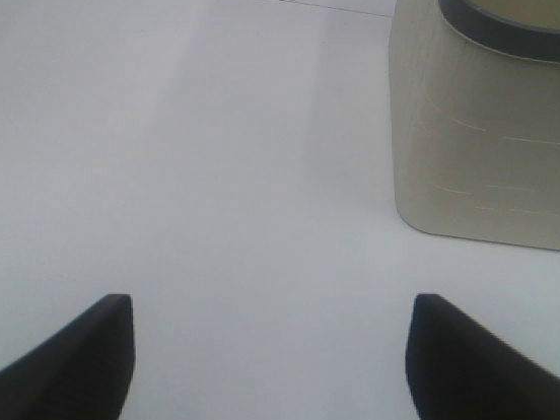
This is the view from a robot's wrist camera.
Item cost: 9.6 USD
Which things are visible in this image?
A beige container with a dark rim, a pale flat surface and two dark gripper fingers.
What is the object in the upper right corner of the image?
A beige container with a dark rim
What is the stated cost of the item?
9.6 USD
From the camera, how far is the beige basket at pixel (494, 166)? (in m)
The camera is 0.367 meters from the beige basket at pixel (494, 166).
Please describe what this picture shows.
A beige container with a dark rim stands on a plain, pale surface, with two dark gripper fingers visible at the bottom of the view.
